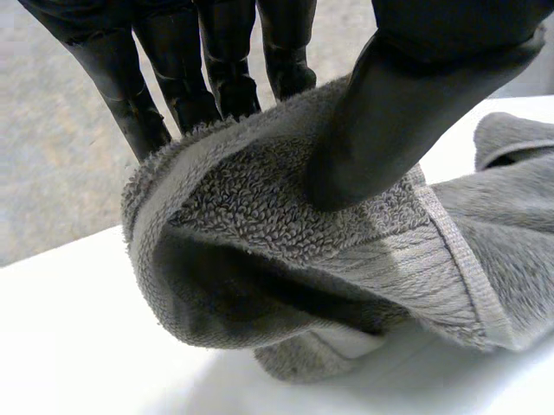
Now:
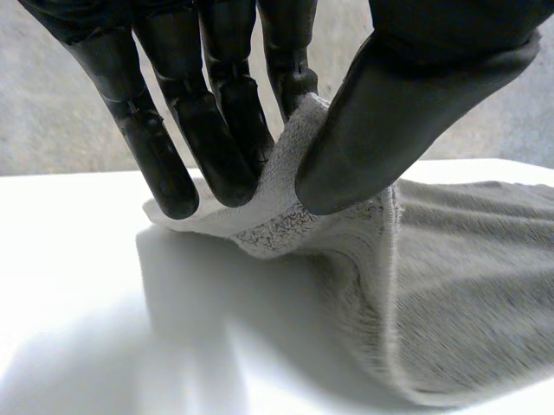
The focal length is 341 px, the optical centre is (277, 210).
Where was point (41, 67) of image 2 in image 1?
[0, 162]
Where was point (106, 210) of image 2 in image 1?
[90, 275]
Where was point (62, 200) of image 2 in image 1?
[52, 277]
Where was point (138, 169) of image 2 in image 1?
[117, 224]
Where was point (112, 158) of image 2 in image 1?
[91, 221]
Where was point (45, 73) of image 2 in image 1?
[5, 166]
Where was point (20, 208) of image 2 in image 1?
[15, 297]
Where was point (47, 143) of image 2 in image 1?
[27, 227]
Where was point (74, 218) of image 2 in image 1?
[64, 292]
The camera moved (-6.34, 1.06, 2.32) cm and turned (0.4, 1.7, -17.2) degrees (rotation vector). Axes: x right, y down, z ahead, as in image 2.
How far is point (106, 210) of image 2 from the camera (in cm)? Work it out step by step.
Match in image 1: (90, 275)
Lens distortion: small
Without the rotation = (90, 275) rotated by (-0.4, -1.7, 17.2) degrees = (65, 218)
Shift in x = 65 − 106 = -41 px
Pixels from centre = 65 − 277 = -212 px
Depth = (focal length × move right − pixels from centre × move ahead) / shift = (341 × (-6.34) − (-212) × 2.32) / (-41) = (-2161.94 − (-491.84)) / (-41) = -1670.1 / (-41) = 40.7 cm
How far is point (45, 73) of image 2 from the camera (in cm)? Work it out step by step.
Match in image 1: (5, 166)
Lens distortion: small
Without the rotation = (5, 166) rotated by (-0.4, -1.7, 17.2) degrees = (14, 86)
Shift in x = 14 − 45 = -31 px
Pixels from centre = 14 − 277 = -263 px
Depth = (focal length × move right − pixels from centre × move ahead) / shift = (341 × (-6.34) − (-263) × 2.32) / (-31) = (-2161.94 − (-610.16)) / (-31) = -1551.78 / (-31) = 50.1 cm
